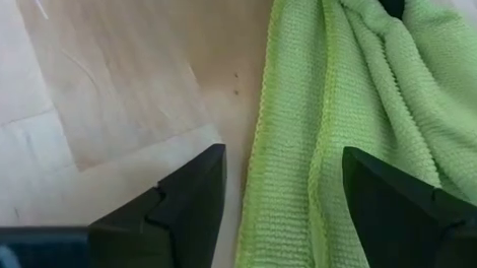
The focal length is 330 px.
Question: Robot: what's my move to the green towel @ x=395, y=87 in my own frame, on all axes?
Answer: 2 inches right, then 1 inch up, then 1 inch forward.

